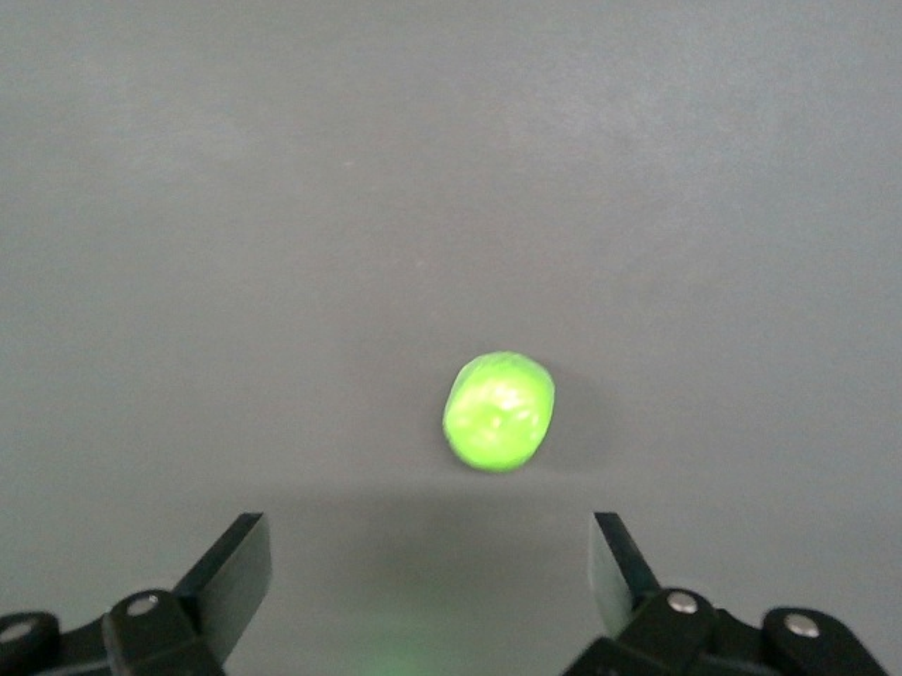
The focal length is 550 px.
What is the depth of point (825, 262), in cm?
34.7
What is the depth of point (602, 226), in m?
0.36
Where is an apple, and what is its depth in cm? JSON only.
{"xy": [496, 410], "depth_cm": 32.0}
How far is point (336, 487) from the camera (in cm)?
40.5
